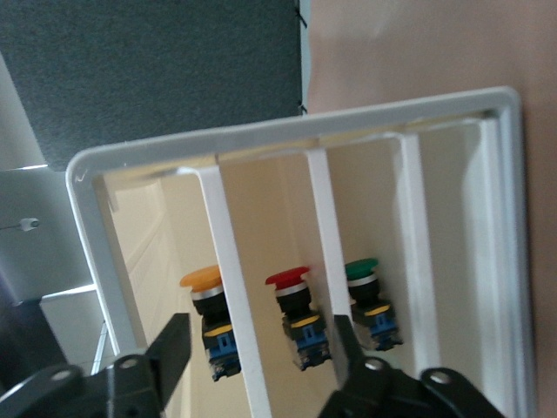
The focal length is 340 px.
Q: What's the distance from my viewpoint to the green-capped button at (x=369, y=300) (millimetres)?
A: 302 millimetres
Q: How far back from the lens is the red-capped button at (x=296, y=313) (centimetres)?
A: 27.9 centimetres
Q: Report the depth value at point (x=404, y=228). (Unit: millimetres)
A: 255 millimetres
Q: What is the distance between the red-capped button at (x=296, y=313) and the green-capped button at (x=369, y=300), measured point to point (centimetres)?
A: 7.1 centimetres
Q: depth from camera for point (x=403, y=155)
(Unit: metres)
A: 0.231 metres
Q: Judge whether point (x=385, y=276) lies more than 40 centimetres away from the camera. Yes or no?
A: no
